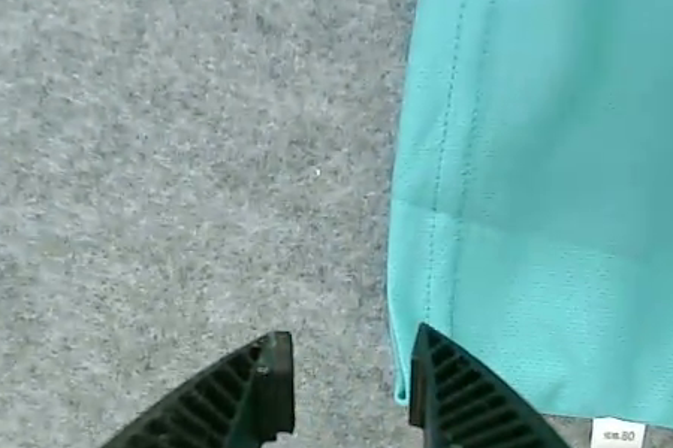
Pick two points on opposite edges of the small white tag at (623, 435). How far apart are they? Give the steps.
Physical size ≈ 1.6 cm
Edge pixels: (590, 433), (644, 437)
Apparent size = √((644 − 590)² + (437 − 433)²) = 54 px
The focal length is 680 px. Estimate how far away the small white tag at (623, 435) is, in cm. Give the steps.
Depth = focal length × physical size ÷ apparent size = 680 × 1.6 ÷ 54 = 20.1 cm
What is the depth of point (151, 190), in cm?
18.7
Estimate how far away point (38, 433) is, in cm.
21.0
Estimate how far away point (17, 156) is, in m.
0.19
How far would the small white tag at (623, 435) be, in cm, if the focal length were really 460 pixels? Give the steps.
Depth = focal length × physical size ÷ apparent size = 460 × 1.6 ÷ 54 = 13.6 cm
